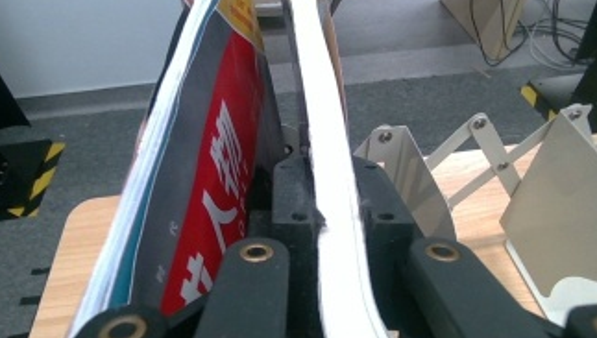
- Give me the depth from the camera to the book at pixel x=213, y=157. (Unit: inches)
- 4.5in or so.
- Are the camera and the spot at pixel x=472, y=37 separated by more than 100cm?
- Yep.
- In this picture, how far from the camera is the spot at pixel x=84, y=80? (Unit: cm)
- It's about 149.7cm away.
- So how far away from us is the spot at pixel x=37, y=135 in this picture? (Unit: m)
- 1.502m from the camera.
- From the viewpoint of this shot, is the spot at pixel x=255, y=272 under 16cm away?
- Yep.
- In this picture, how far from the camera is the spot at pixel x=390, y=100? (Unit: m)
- Approximately 1.523m.
